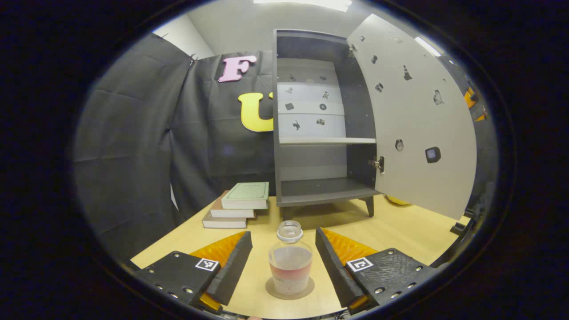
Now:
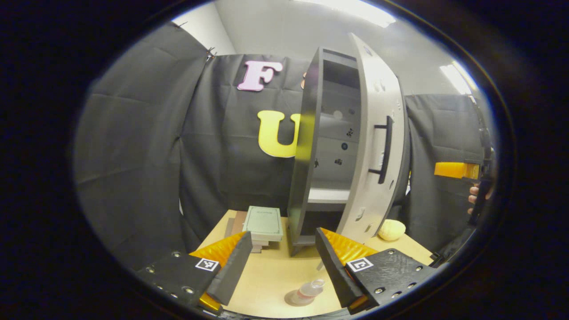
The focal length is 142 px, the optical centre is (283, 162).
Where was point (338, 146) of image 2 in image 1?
[316, 107]
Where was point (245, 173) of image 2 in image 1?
[231, 152]
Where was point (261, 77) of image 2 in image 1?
[238, 69]
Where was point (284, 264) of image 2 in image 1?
[273, 239]
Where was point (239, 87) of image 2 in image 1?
[220, 80]
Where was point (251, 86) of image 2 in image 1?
[231, 77]
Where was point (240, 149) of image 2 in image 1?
[225, 130]
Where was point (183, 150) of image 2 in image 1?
[173, 140]
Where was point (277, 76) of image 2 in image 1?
[252, 66]
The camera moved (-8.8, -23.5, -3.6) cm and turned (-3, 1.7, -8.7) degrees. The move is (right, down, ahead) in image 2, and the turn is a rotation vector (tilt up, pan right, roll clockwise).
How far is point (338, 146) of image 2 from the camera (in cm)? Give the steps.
Same point in image 1: (316, 107)
Lens distortion: too large to triangulate
Depth by eye: about 70.6 cm
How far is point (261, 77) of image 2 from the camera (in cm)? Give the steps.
Same point in image 1: (238, 69)
Lens distortion: too large to triangulate
Depth by eye: about 83.3 cm
